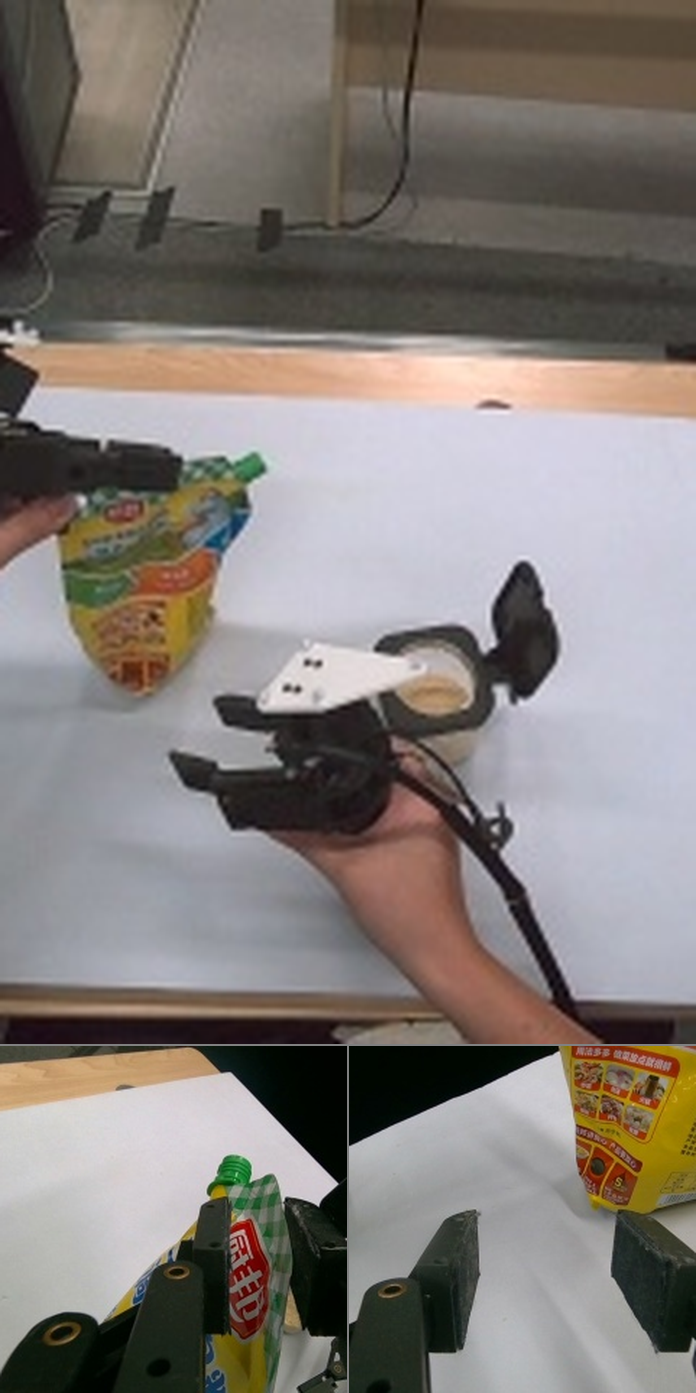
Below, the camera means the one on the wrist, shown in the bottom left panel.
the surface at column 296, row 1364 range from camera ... 31 centimeters
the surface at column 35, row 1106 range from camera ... 36 centimeters
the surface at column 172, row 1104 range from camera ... 46 centimeters
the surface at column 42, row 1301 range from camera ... 25 centimeters
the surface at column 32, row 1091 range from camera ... 39 centimeters
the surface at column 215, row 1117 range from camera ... 49 centimeters
